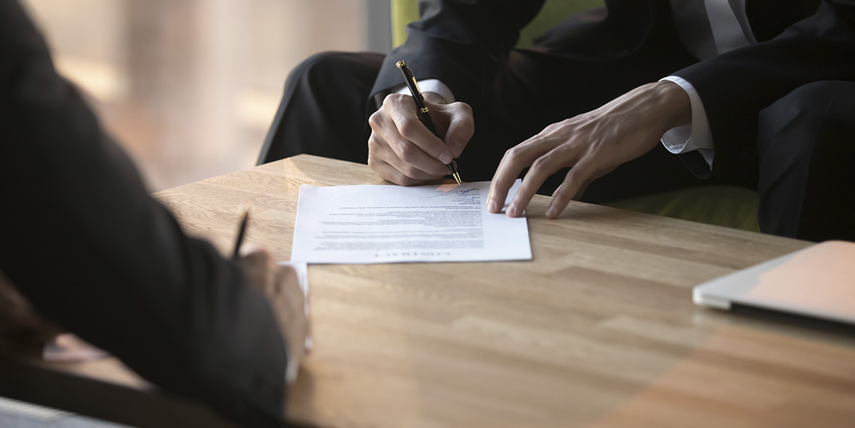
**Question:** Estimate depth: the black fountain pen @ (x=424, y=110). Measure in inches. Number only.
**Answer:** 37.3

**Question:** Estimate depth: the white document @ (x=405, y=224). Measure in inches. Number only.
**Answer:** 32.7

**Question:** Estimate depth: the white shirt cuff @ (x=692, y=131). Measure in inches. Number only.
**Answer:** 38.7

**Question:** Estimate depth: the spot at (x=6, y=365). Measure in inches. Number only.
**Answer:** 24.2

